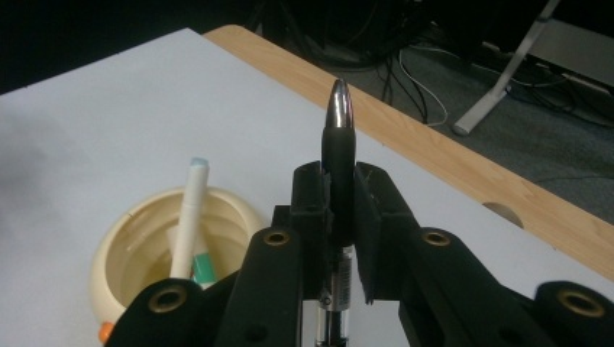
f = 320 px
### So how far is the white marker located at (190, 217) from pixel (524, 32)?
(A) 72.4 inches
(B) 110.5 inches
A

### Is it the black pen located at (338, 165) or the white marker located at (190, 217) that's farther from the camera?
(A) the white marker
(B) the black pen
A

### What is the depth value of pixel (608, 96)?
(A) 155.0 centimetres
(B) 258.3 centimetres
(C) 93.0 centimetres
A

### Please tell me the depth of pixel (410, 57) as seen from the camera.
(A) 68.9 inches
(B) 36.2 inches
A

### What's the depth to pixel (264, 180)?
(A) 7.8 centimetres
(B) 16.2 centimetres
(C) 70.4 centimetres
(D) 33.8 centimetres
D

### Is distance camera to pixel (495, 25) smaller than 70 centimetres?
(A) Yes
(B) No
B

